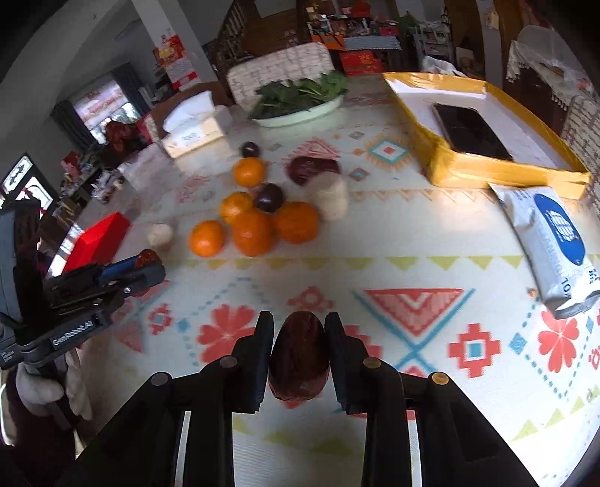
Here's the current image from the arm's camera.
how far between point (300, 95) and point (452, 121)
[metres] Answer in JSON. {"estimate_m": 0.225}
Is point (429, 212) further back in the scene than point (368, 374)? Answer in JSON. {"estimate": true}
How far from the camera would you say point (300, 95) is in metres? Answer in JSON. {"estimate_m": 0.292}
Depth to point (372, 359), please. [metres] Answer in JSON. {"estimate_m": 0.077}
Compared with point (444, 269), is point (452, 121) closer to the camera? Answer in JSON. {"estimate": false}
